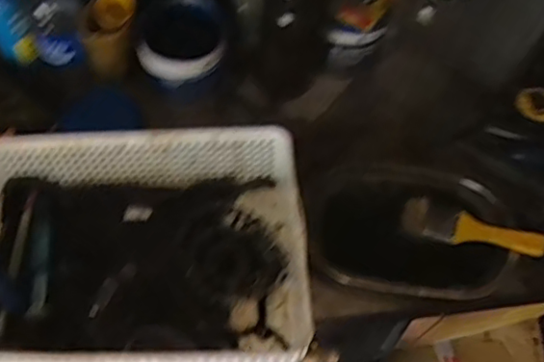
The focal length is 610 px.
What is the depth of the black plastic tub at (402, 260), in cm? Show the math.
Opposite edges: (311, 232), (519, 256)
Physical size: about 22.7 cm
Size in the image = sqrt((519 - 311)^2 + (256 - 232)^2) = 209 px
Depth = focal length * physical size / size in the image = 610 * 22.7 / 209 = 66.3 cm
